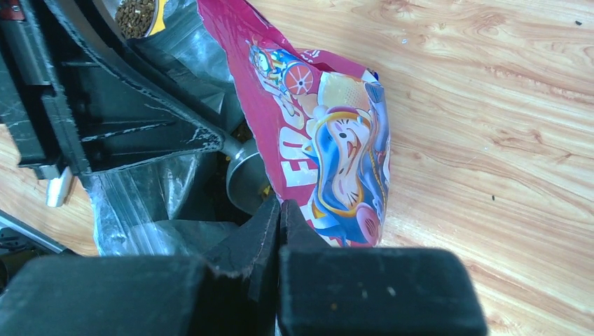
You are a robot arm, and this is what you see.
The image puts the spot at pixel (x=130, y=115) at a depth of 168 mm.
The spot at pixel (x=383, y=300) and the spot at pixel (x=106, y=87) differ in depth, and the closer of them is the spot at pixel (x=383, y=300).
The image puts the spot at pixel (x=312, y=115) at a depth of 164 mm.
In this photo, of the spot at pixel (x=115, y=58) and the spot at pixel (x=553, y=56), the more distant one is the spot at pixel (x=553, y=56).
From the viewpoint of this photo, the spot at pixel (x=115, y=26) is 172 mm away.
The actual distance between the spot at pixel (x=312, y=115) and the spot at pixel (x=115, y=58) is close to 102 mm.
